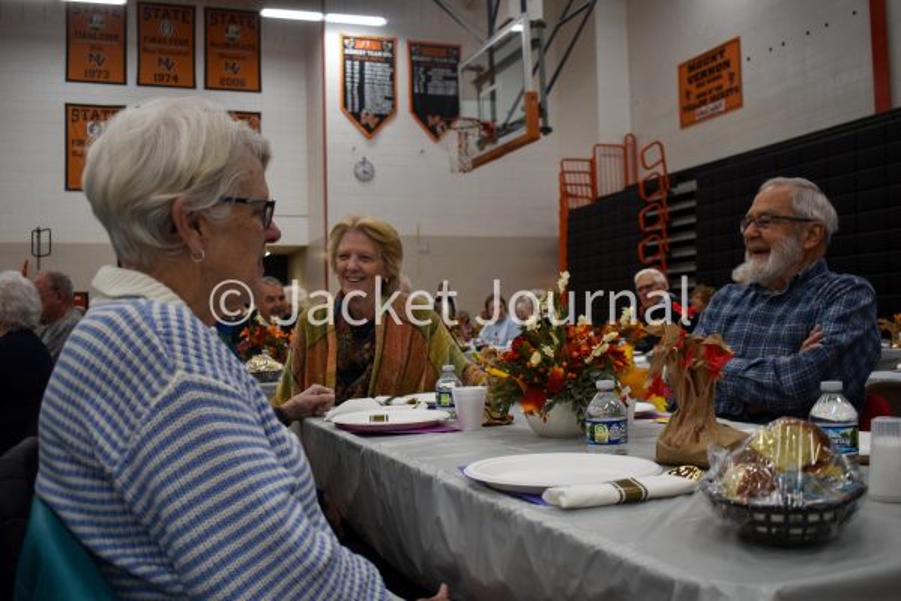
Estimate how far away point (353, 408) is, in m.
2.37
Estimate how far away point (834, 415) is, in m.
1.45
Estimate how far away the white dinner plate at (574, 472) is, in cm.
139.2
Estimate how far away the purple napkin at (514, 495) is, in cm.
124.2
